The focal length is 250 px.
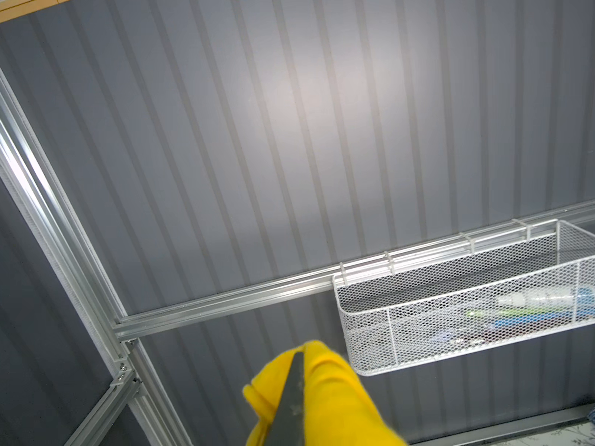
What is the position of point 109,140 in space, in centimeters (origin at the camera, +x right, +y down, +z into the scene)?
(-29.9, -12.3, 41.2)

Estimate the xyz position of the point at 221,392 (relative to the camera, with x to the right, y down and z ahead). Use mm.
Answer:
(-164, 346, 554)

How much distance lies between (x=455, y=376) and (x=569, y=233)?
0.349m

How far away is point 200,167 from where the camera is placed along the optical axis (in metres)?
0.422

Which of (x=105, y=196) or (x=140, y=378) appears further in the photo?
(x=140, y=378)

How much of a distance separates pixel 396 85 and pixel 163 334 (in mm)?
602

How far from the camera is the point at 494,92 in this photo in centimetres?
38.0

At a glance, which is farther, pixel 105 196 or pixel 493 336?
pixel 105 196

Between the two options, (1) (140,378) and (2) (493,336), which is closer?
(2) (493,336)

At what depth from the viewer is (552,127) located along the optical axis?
1.292 ft

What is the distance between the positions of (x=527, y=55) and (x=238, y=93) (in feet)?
1.459

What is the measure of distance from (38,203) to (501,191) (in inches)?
30.20

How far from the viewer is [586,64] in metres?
0.367

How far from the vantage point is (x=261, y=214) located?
444mm

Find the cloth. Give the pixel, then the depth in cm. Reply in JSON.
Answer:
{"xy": [336, 398], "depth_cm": 7.0}

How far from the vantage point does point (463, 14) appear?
13.88 inches

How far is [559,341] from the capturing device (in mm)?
514

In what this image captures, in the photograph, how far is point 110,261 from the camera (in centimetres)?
47.1
